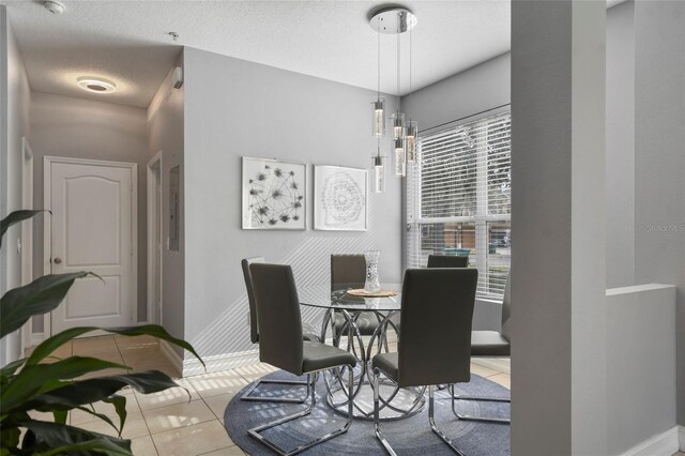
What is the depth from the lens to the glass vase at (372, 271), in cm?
313.8
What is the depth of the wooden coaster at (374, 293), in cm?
304.1
